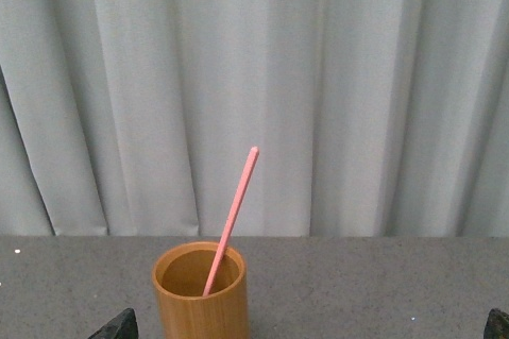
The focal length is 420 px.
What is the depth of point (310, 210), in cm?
64.4
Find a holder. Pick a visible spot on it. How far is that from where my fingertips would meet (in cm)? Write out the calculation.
Where the fingertips would meet: at (301, 320), depth ≈ 10.0 cm
Holder: at (202, 319), depth ≈ 34.6 cm
Ahead = object depth - fingertip depth = 34.6 - 10.0 = 24.6 cm
Right of the fingertips ≈ -6.2 cm
Down from the fingertips ≈ 5.4 cm
Distance = √(ahead² + right² + down²) = √(24.6² + (-6.2)² + 5.4²) = 25.9 cm
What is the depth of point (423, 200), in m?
0.661
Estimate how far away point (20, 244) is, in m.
0.625
